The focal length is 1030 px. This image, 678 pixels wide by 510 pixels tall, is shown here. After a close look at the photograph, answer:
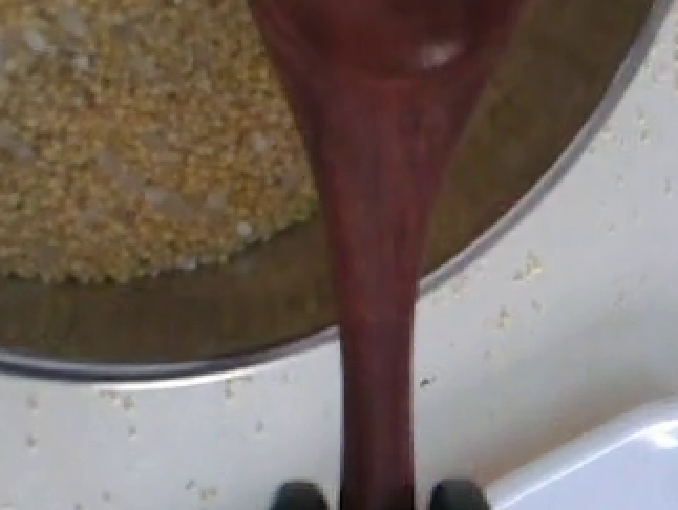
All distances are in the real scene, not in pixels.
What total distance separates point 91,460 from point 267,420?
3.9cm

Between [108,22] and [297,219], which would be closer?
[108,22]

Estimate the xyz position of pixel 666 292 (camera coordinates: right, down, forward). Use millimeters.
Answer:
(87, 10, 273)

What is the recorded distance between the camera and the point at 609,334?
0.270 meters

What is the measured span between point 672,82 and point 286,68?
156mm

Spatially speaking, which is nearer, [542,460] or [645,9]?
[645,9]

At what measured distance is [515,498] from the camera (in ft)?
0.899

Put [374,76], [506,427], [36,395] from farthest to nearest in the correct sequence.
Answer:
[506,427] > [36,395] > [374,76]

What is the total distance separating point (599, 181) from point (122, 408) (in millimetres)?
121

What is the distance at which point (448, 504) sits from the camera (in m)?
0.107

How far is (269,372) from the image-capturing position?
0.226 m

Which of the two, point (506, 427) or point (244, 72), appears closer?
point (244, 72)

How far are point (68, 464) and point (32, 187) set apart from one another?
0.093 metres

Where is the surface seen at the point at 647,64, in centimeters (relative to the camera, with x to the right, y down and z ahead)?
(7.1, -4.4, 23.6)

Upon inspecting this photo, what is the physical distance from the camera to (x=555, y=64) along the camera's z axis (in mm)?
158

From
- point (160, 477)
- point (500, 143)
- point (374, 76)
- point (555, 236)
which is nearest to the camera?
point (374, 76)

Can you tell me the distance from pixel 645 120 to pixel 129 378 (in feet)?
0.508

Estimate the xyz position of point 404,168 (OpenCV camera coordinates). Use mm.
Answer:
(7, -9, 109)

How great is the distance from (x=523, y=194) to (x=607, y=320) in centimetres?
12.5

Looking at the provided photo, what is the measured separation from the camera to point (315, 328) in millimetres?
148

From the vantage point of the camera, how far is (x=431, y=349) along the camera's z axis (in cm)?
24.4

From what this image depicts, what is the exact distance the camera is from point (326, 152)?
110 millimetres

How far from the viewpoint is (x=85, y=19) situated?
13.5 centimetres
